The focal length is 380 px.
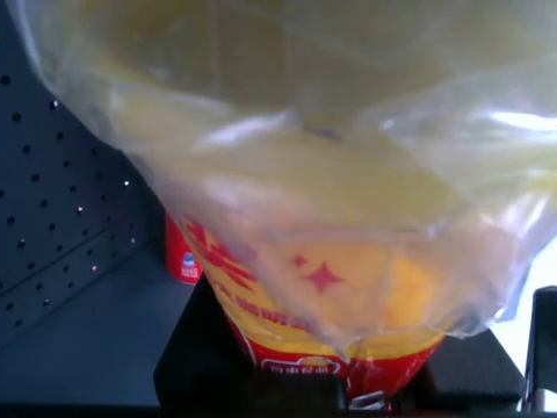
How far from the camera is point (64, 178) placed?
0.31 metres

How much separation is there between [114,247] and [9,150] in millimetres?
147

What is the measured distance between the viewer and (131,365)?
31.8 cm

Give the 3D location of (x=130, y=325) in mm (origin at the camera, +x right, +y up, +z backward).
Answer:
(-134, -106, -344)

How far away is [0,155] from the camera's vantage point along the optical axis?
25.5 cm

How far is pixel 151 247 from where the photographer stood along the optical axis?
0.41 metres

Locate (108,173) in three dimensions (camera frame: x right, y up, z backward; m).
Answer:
(-0.153, 0.032, -0.345)

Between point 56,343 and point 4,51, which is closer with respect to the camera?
point 4,51

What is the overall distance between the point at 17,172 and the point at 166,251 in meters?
0.16

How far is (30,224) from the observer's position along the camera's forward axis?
29.9cm

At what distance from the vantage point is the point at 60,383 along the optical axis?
0.973ft

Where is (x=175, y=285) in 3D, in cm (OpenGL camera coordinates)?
(-10.4, -7.8, -38.8)

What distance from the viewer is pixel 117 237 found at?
0.38 m

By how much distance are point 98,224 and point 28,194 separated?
0.08 meters

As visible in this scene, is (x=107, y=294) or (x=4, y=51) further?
(x=107, y=294)

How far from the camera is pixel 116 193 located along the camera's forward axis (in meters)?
0.36

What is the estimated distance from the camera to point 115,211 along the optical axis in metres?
0.37

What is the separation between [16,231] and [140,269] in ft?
0.41

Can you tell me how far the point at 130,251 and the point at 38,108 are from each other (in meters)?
0.18

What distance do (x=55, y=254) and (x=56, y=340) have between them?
7.2 centimetres
